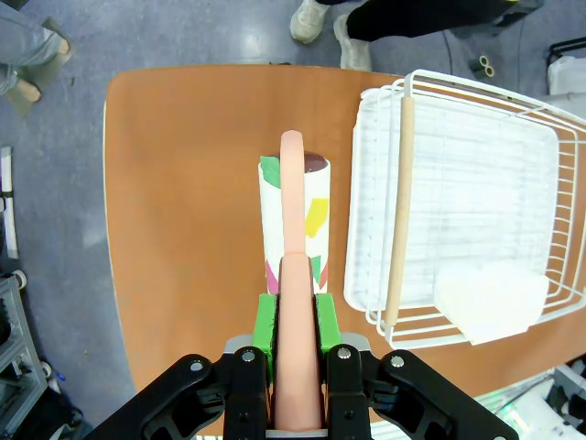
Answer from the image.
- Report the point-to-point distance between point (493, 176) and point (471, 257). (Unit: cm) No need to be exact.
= 14
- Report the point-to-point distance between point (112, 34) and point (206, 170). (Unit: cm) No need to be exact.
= 111
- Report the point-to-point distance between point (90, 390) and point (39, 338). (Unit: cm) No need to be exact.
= 35
